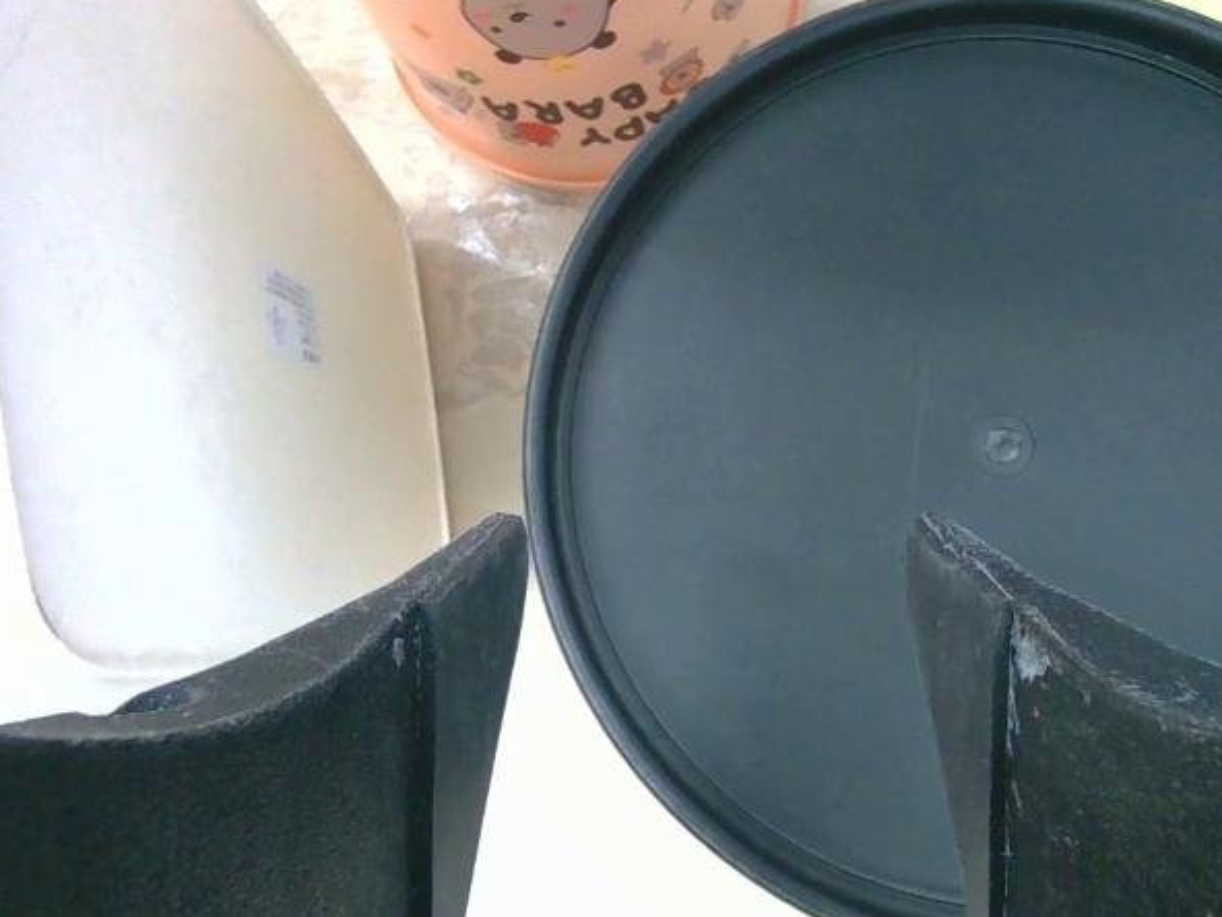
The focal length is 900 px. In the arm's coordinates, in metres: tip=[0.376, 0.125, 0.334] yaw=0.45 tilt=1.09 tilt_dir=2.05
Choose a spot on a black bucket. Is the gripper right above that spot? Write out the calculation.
Black bucket: pixel (1018, 271)
Where the gripper would land: (734, 557)
Error right in the picture ≈ 0.073 m
Error up in the picture ≈ 0.071 m
Picture right, in the arm's axes = (cos(yaw), sin(yaw)) = (cos(0.45), sin(0.45)) = (0.900, 0.435)
Picture up, in the arm's axes = (-sin(yaw), cos(yaw)) = (-0.435, 0.900)
Move = error right × picture right + error up × picture up = 0.073 × (0.900, 0.435) + 0.071 × (-0.435, 0.900) = (0.035, 0.096) m
Goal = tip + move = (0.376, 0.125) + (0.035, 0.096) = (0.411, 0.221) m
Distance to move = √(0.035² + 0.096²) = 0.102 m
Lined up (within 0.02 m)? 0.102 ≥ 0.02, so no
